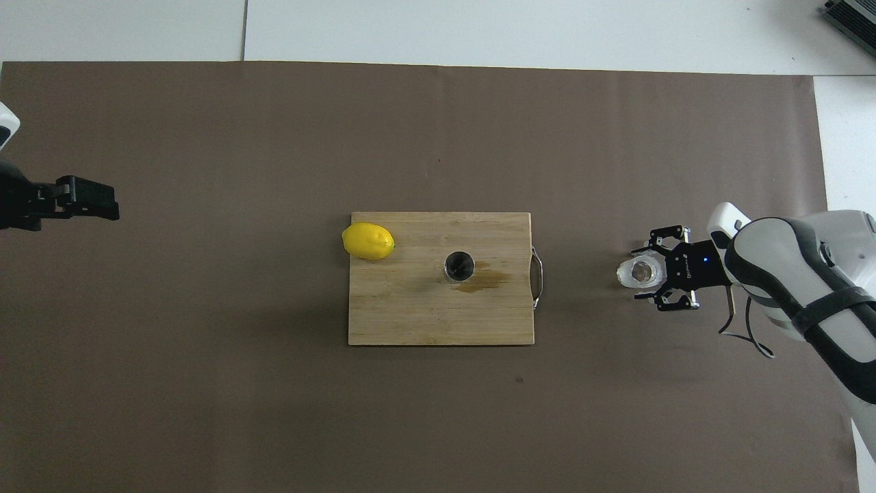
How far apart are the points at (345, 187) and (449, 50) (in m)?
0.347
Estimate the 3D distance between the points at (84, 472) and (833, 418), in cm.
133.4
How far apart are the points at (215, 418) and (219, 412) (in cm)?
1.1
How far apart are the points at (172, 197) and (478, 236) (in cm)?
58.4
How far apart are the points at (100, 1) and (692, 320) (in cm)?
132.1
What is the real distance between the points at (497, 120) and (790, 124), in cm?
57.9
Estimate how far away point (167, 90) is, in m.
0.923
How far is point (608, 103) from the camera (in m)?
0.928
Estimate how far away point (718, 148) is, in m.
0.919
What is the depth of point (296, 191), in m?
0.891
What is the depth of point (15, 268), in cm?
86.3
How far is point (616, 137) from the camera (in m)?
0.920
